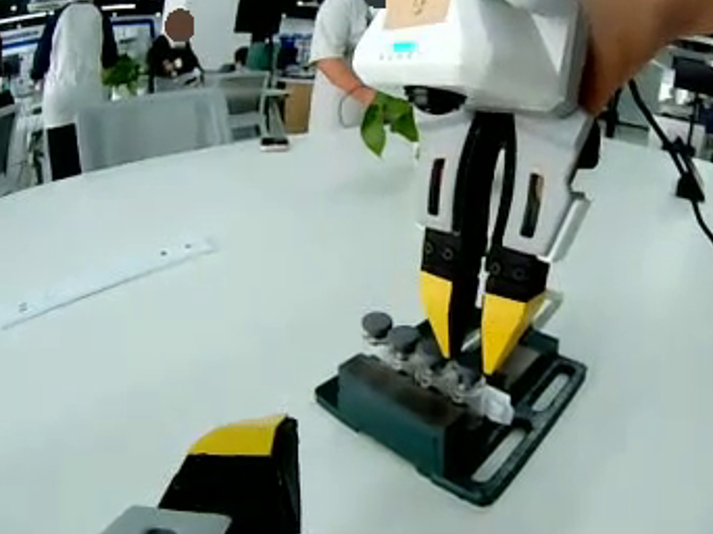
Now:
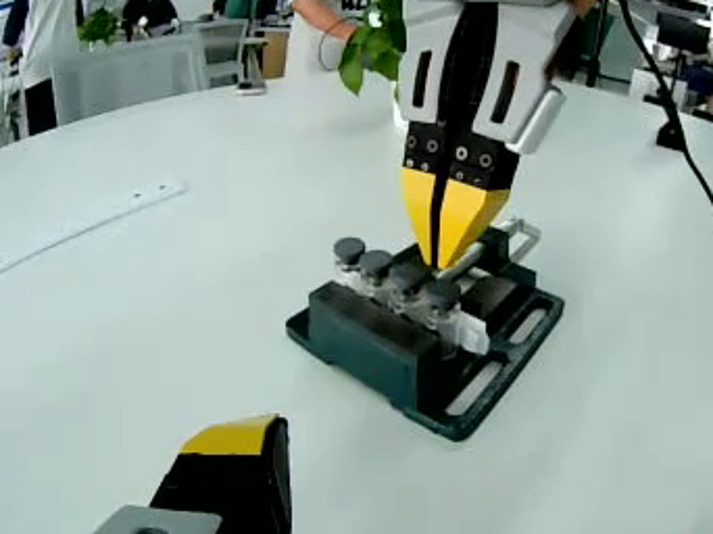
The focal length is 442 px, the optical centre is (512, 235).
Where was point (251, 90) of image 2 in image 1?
[274, 146]
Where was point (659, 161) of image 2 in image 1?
[678, 213]
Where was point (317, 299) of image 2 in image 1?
[347, 371]
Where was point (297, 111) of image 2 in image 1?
[320, 170]
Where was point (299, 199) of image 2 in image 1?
[324, 263]
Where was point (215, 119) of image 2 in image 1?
[242, 175]
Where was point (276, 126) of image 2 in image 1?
[300, 185]
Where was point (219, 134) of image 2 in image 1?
[244, 192]
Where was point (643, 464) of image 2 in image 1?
[661, 523]
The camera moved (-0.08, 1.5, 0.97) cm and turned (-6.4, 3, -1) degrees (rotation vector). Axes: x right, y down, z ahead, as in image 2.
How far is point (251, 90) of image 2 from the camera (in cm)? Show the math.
Match in image 1: (274, 146)
Lens distortion: too large to triangulate
Depth by eye ≈ 88.5 cm
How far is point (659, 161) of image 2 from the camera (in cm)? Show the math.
Match in image 1: (678, 213)
Lens distortion: too large to triangulate
Depth by eye ≈ 83.9 cm
